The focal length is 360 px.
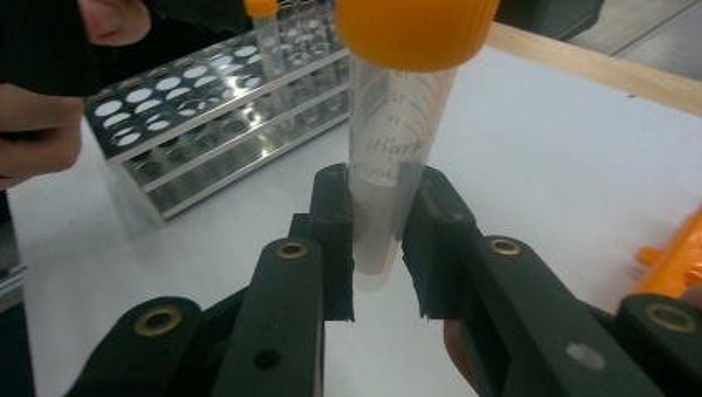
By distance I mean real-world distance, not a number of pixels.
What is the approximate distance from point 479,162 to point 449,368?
0.165 meters

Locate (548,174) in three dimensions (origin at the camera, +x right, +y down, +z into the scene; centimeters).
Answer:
(15.3, -1.8, 27.6)

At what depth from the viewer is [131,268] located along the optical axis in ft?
0.842

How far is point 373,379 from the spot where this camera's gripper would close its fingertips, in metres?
0.120

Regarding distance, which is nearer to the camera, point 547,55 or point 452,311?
point 452,311

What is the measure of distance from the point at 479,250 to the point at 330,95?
26.5cm

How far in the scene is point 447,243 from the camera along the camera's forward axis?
0.257 ft

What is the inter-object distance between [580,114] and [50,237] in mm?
459

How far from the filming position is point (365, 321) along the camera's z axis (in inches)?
8.41

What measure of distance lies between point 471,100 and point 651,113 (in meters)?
0.152

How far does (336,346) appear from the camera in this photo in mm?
205

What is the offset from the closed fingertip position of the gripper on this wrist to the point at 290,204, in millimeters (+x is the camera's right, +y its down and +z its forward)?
(-56, -2, 171)

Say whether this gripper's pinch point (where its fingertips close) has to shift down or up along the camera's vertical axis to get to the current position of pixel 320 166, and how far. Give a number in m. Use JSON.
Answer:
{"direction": "up", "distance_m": 0.034}

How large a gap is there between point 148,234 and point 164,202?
0.028 metres

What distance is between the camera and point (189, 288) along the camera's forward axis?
24.1 centimetres

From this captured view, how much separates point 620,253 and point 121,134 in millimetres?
336

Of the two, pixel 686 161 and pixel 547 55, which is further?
pixel 547 55

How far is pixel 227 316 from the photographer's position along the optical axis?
0.066 meters

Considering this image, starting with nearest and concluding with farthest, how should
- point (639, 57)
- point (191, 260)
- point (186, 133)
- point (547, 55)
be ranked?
point (191, 260) → point (186, 133) → point (547, 55) → point (639, 57)

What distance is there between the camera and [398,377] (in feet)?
0.626

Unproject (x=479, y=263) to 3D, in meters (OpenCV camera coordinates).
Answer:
(0.026, 0.013, 0.072)

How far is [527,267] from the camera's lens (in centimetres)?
6.7

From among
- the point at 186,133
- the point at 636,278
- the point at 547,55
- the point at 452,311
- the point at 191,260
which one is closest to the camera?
the point at 452,311

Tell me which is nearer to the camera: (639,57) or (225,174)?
(225,174)

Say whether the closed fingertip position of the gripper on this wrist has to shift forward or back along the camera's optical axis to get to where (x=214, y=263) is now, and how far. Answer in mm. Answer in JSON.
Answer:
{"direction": "forward", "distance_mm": 140}

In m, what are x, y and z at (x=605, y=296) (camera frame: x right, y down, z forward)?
(0.148, 0.058, 0.208)

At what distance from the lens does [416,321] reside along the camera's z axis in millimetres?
210
